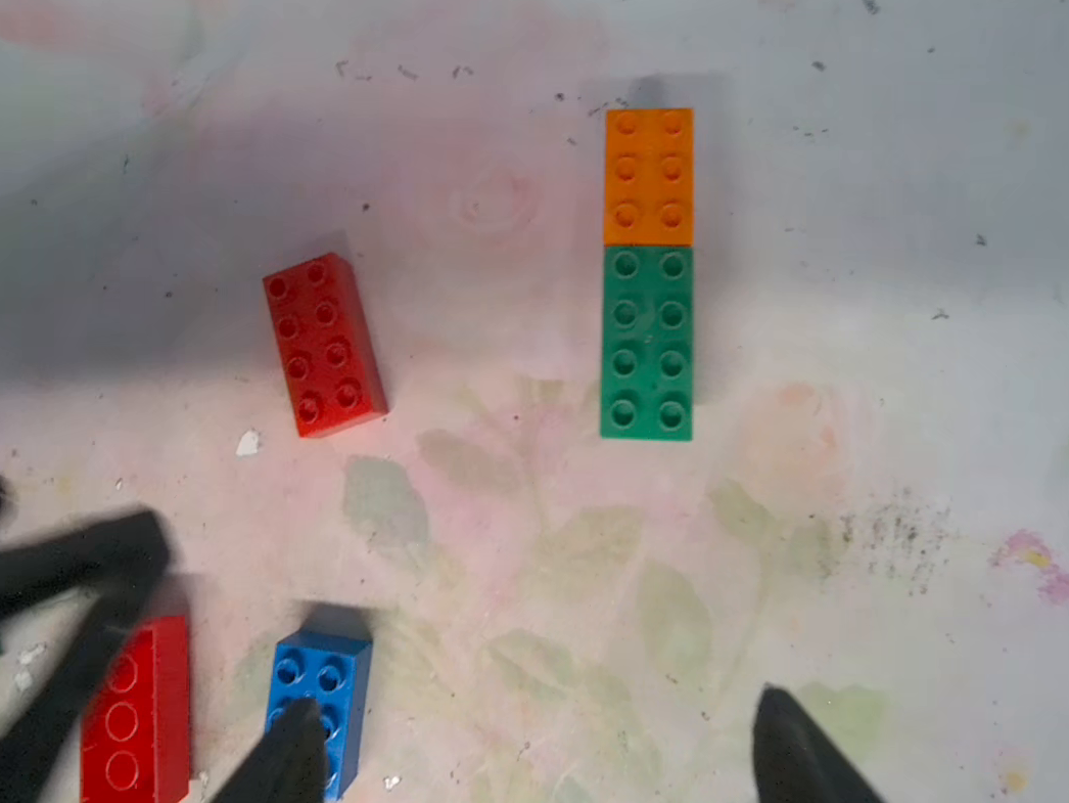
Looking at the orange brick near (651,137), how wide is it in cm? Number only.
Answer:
3.1
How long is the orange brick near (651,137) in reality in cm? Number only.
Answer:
4.8
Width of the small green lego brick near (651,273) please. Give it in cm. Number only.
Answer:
3.1
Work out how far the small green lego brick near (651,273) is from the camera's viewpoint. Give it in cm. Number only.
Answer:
24.8
